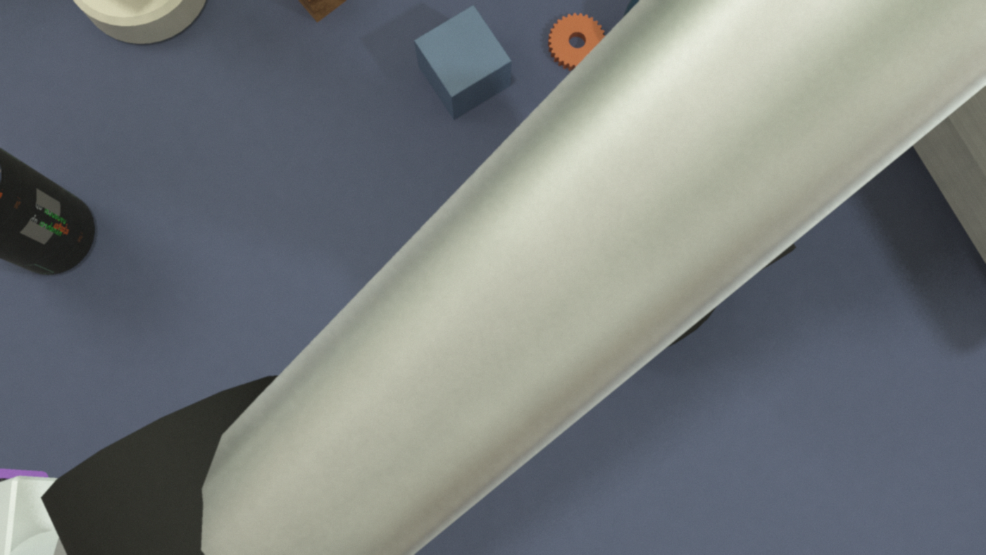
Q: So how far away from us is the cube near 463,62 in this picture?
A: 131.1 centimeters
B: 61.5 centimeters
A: B
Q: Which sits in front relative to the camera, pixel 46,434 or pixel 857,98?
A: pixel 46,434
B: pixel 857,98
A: B
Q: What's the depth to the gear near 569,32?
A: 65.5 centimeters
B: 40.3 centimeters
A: A
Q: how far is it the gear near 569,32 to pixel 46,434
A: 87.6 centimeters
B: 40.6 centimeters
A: B
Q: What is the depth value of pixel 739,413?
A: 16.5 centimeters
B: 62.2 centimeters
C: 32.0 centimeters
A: B
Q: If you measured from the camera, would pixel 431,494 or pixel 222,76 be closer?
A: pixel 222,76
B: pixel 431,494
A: B
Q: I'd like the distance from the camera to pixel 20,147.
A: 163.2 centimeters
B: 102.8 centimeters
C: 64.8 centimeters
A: C
